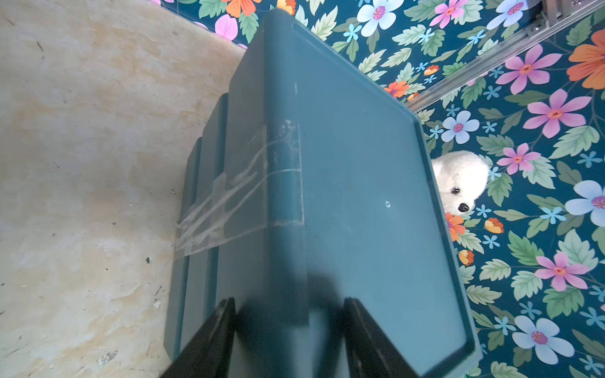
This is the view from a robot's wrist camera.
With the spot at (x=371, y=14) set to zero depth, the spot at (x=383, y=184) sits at -27.5 centimetres.
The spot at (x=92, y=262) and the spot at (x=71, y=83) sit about 19.4 centimetres from each other.
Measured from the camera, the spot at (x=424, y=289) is 14.8 centimetres away.
